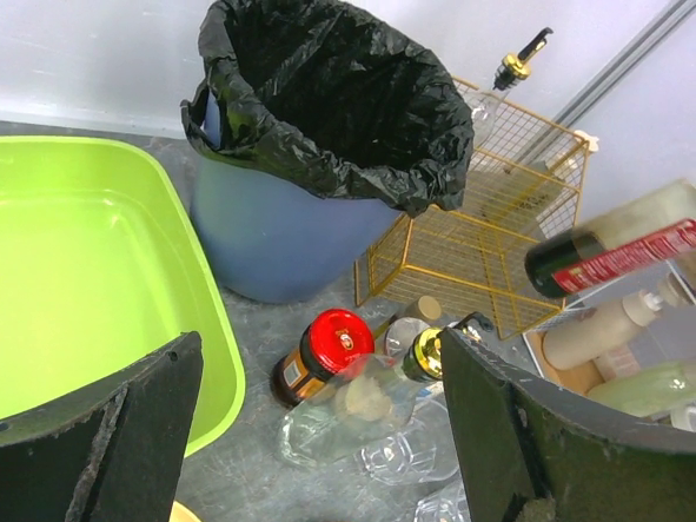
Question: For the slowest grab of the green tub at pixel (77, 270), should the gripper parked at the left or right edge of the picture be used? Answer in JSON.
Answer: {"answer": "right"}

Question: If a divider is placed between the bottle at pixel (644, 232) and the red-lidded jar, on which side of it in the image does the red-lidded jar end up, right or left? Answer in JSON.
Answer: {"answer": "left"}

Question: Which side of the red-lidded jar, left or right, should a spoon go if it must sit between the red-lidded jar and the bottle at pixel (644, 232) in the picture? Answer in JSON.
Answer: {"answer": "right"}

